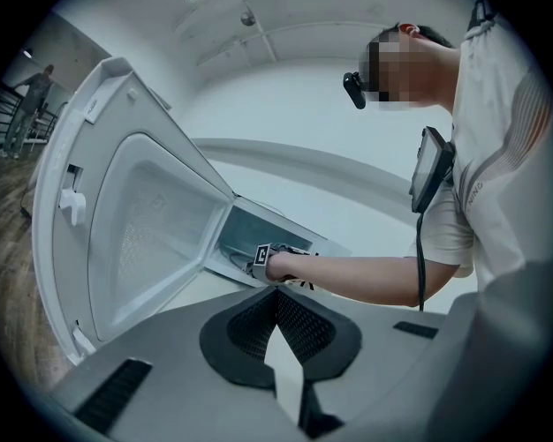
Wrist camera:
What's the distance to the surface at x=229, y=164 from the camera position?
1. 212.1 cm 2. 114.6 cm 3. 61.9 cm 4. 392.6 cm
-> 2
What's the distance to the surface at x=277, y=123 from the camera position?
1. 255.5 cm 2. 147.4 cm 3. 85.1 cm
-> 3
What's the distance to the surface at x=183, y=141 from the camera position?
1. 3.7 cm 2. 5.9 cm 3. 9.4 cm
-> 3
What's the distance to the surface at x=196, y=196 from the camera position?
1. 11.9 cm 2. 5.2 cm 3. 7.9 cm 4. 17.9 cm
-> 4
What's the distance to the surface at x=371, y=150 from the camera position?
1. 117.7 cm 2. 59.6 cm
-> 2
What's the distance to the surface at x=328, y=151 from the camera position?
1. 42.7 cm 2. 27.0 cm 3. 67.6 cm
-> 3
